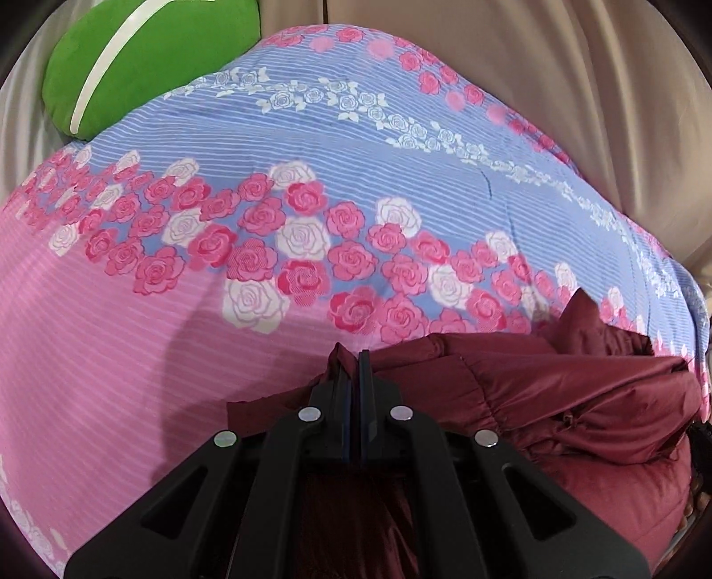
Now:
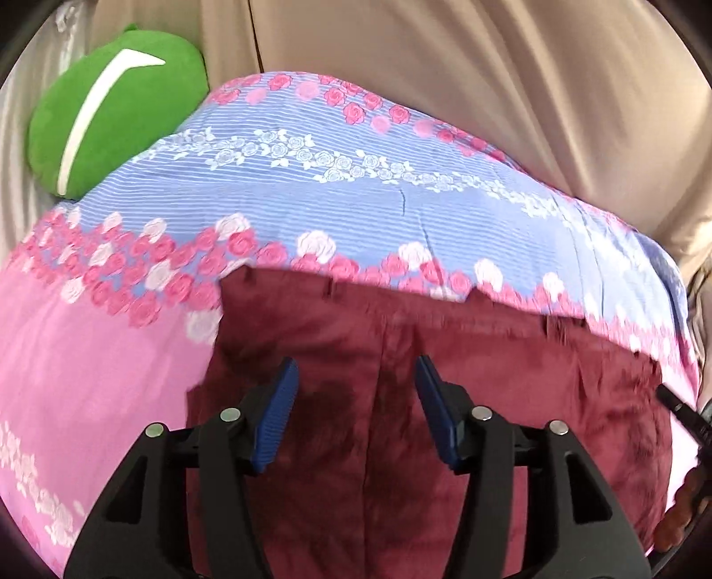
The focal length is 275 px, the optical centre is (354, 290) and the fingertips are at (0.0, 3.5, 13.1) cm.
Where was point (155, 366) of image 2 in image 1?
[170, 352]
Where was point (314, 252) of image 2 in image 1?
[397, 222]
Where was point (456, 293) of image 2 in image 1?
[542, 295]
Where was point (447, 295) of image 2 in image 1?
[536, 296]
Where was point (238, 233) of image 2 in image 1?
[300, 184]
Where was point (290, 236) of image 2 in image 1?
[368, 198]
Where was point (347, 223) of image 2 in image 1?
[433, 196]
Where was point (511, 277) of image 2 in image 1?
[583, 285]
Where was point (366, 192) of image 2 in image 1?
[447, 167]
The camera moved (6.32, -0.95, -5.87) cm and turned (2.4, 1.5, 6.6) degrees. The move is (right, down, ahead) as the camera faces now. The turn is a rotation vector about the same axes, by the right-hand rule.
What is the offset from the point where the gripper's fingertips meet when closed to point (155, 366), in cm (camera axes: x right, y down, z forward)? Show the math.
Match in image 1: (170, 352)
Lens distortion: too large to triangulate
Depth by eye ≈ 16.7 cm
Right of the camera ≈ -15.6 cm
Down from the camera ≈ 5.9 cm
Offset = (right, down, depth) - fingertips = (-15.6, 5.9, 16.7) - (0.0, 3.5, 13.1) = (-15.6, 2.4, 3.6) cm
Would the fingertips close on that exact spot? no
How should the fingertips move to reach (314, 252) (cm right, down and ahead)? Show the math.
Match in image 1: (397, 222)
Lens distortion: small
Corrected for the turn = (397, 222) rotated by (-2.4, -1.5, -6.6) degrees = (382, 230)
Disparity in x = 382 - 314 = 68 px
Pixels from centre = 382 - 354 = 28 px
Depth = (focal length × move right - pixels from centre × move ahead) / disparity = (275 × 6.32 - 28 × (-5.87)) / 68 = (1738 - (-164.36)) / 68 = 1902.36 / 68 = 28.0 cm
Right of the camera ≈ -4.2 cm
Down from the camera ≈ -4.0 cm
Offset = (right, down, depth) - fingertips = (-4.2, -4.0, 28.0) - (0.0, 3.5, 13.1) = (-4.2, -7.5, 14.9) cm
Would the fingertips close on that exact spot? no
